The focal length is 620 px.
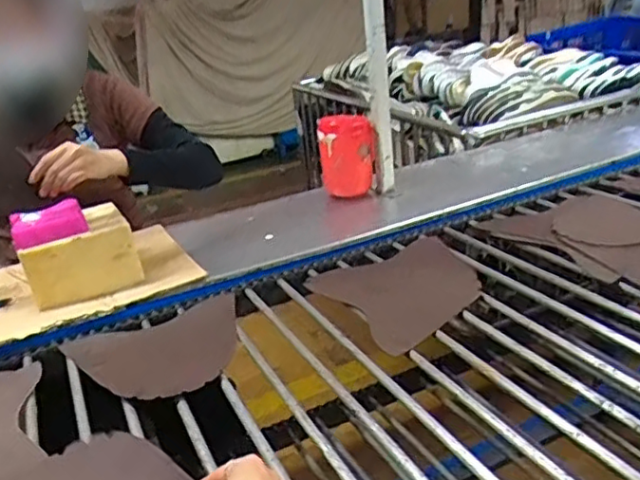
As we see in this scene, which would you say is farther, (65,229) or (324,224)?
(324,224)

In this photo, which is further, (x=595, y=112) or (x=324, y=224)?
(x=595, y=112)

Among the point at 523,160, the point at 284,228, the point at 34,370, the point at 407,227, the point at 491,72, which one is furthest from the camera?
the point at 491,72

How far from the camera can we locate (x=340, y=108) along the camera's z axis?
7.191 feet

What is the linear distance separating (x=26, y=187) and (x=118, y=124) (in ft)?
0.893

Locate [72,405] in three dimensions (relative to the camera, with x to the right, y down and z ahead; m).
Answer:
(-0.313, 0.209, 0.790)

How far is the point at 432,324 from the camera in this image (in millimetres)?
867

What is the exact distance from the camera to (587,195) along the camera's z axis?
48.69 inches

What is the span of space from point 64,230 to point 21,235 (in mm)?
63

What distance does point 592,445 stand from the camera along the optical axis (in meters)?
0.632

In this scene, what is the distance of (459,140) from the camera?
1676mm

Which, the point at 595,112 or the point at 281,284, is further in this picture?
the point at 595,112

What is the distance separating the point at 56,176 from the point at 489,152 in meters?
1.032

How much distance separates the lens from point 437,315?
2.896 feet

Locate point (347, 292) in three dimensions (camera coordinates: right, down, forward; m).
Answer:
(0.041, 0.081, 0.957)

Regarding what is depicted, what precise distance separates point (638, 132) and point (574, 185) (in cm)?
44.1

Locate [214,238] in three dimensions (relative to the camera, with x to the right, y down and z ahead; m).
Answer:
(-0.233, -0.003, 1.372)

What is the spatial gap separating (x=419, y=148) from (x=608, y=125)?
0.495m

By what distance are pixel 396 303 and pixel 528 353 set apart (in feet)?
0.666

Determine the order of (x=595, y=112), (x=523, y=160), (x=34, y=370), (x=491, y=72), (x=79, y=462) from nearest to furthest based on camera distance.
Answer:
(x=79, y=462) < (x=34, y=370) < (x=523, y=160) < (x=595, y=112) < (x=491, y=72)

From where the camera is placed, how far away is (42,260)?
97.0cm

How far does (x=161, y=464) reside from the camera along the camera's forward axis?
61.8 cm

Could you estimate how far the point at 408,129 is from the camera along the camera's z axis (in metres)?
1.802
